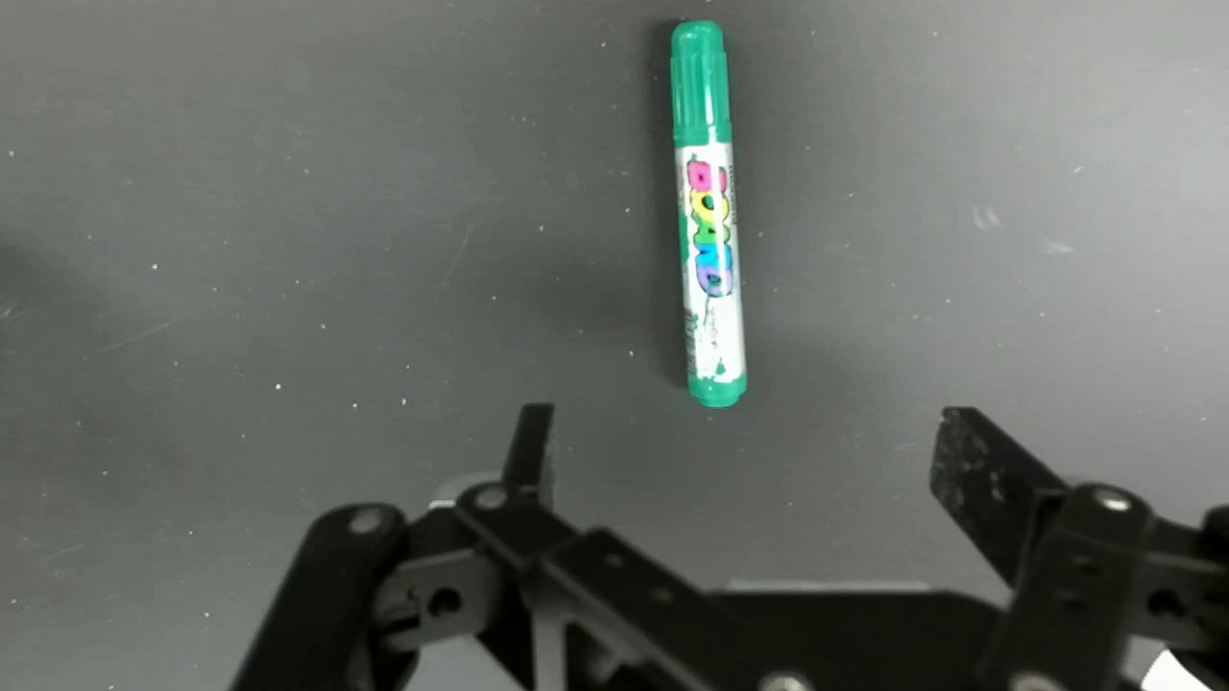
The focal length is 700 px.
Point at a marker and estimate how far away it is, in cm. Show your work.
Location: (710, 229)
Endpoints: (679, 216), (735, 213)
Size in the image = √((735 - 679)² + (216 - 213)²) = 56 px
Actual size ≈ 1.7 cm
Depth = focal length × actual size / size in the image = 700 × 1.7 / 56 = 21.2 cm
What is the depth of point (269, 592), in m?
0.292
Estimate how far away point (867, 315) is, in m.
0.246
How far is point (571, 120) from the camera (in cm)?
22.2
